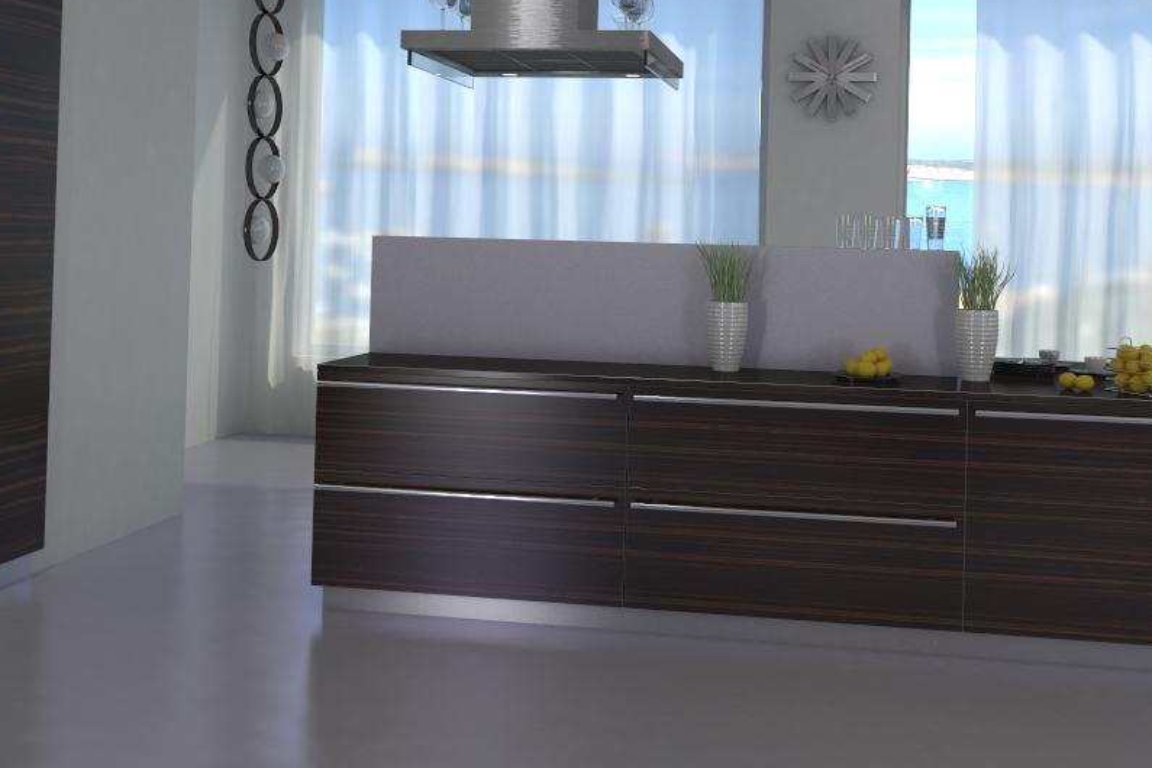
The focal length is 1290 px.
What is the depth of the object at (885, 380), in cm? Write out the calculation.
Endpoints: (833, 375), (900, 378)
Actual size: about 23.1 cm
Size in pixels = sqrt((900 - 833)^2 + (378 - 375)^2) = 67 px
Distance = focal length * actual size / size in pixels = 1290 * 23.1 / 67 = 444.8 cm
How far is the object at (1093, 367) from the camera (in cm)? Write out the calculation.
Endpoints: (1073, 366), (1114, 370)
Actual size: about 15.4 cm
Size in pixels = sqrt((1114 - 1073)^2 + (370 - 366)^2) = 41 px
Distance = focal length * actual size / size in pixels = 1290 * 15.4 / 41 = 484.5 cm
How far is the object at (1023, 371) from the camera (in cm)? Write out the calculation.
Endpoints: (993, 370), (1054, 370)
Actual size: about 22.8 cm
Size in pixels = 1054 - 993 = 61 px
Distance = focal length * actual size / size in pixels = 1290 * 22.8 / 61 = 482.2 cm
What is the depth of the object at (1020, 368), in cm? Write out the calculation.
Endpoints: (992, 369), (1054, 369)
Actual size: about 23.0 cm
Size in pixels = 1054 - 992 = 62 px
Distance = focal length * actual size / size in pixels = 1290 * 23.0 / 62 = 478.5 cm
